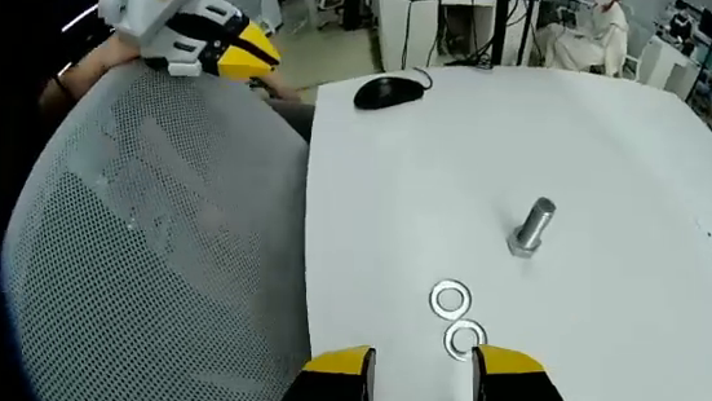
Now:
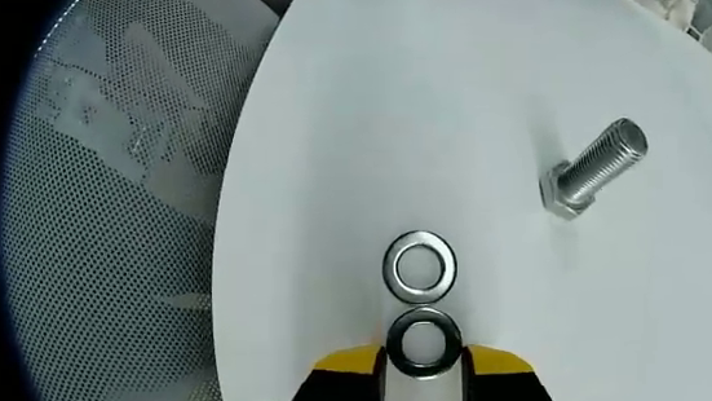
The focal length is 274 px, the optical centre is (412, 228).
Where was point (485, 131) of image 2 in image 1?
[470, 219]
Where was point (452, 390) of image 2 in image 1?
hidden
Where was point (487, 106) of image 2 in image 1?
[469, 203]
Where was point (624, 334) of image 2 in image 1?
[585, 314]
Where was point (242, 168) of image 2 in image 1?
[320, 259]
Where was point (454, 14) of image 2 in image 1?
[435, 136]
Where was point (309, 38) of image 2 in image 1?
[340, 163]
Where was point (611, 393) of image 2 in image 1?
[591, 353]
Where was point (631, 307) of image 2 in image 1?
[585, 297]
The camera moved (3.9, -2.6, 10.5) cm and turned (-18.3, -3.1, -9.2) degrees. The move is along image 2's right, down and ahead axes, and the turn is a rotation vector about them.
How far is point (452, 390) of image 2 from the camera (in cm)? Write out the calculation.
Same point in image 1: hidden, so can't triangulate
Estimated depth: about 11.9 cm
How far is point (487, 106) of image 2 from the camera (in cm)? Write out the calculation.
Same point in image 1: (469, 203)
Lens distortion: too large to triangulate
Estimated depth: about 15.9 cm
